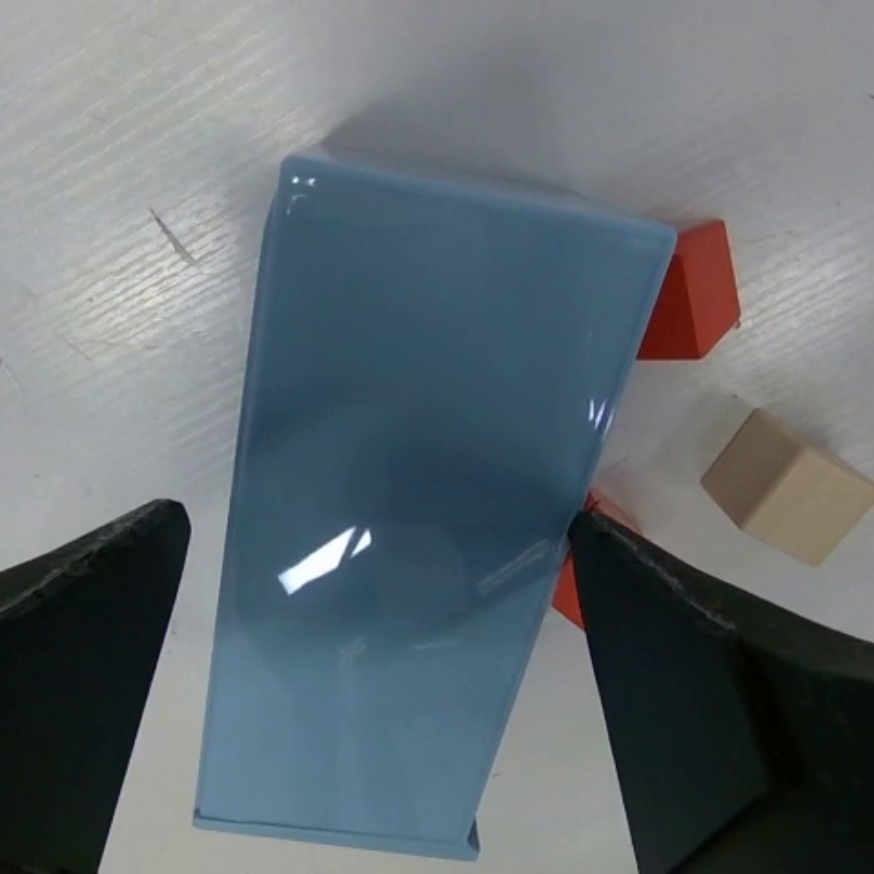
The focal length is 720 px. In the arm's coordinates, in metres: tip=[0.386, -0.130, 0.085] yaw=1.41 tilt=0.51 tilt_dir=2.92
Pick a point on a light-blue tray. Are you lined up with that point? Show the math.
Light-blue tray: at (447, 332)
Spot straight below the gripper: (375, 523)
Offset right in the image: about 0.013 m
Offset up in the image: about 0.042 m
Image right, in the arm's axes = (cos(yaw), sin(yaw)) = (cos(1.41), sin(1.41)) = (0.160, 0.987)
Image up, in the arm's axes = (-sin(yaw), cos(yaw)) = (-0.987, 0.160)
Move = offset right * image right + offset up * image up = 0.013 * (0.160, 0.987) + 0.042 * (-0.987, 0.160) = (-0.039, 0.020) m
Goal = tip + move = (0.386, -0.130) + (-0.039, 0.020) = (0.347, -0.110) m
Distance to move = sqrt((-0.039)^2 + 0.020^2) = 0.044 m
Lined up (within 0.02 m)? 0.044 >= 0.02, so no
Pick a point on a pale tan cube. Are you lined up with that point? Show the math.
Pale tan cube: at (787, 490)
Spot straight below the gripper: (375, 523)
Offset right in the image: about 0.113 m
Offset up in the image: about -0.013 m, after correcting for the viewing angle (in raw pixels, the point is above the landing spot)
Image right, in the arm's axes = (cos(yaw), sin(yaw)) = (cos(1.41), sin(1.41)) = (0.160, 0.987)
Image up, in the arm's axes = (-sin(yaw), cos(yaw)) = (-0.987, 0.160)
Move = offset right * image right + offset up * image up = 0.113 * (0.160, 0.987) + (-0.013) * (-0.987, 0.160) = (0.031, 0.109) m
Goal = tip + move = (0.386, -0.130) + (0.031, 0.109) = (0.417, -0.021) m
Distance to move = sqrt(0.031^2 + 0.109^2) = 0.113 m
Lined up (within 0.02 m)? 0.113 >= 0.02, so no
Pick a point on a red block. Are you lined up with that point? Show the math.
Red block: at (698, 310)
Spot straight below the gripper: (375, 523)
Offset right in the image: about 0.084 m
Offset up in the image: about 0.035 m
Image right, in the arm's axes = (cos(yaw), sin(yaw)) = (cos(1.41), sin(1.41)) = (0.160, 0.987)
Image up, in the arm's axes = (-sin(yaw), cos(yaw)) = (-0.987, 0.160)
Move = offset right * image right + offset up * image up = 0.084 * (0.160, 0.987) + 0.035 * (-0.987, 0.160) = (-0.021, 0.089) m
Goal = tip + move = (0.386, -0.130) + (-0.021, 0.089) = (0.365, -0.041) m
Distance to move = sqrt((-0.021)^2 + 0.089^2) = 0.091 m
Lined up (within 0.02 m)? 0.091 >= 0.02, so no
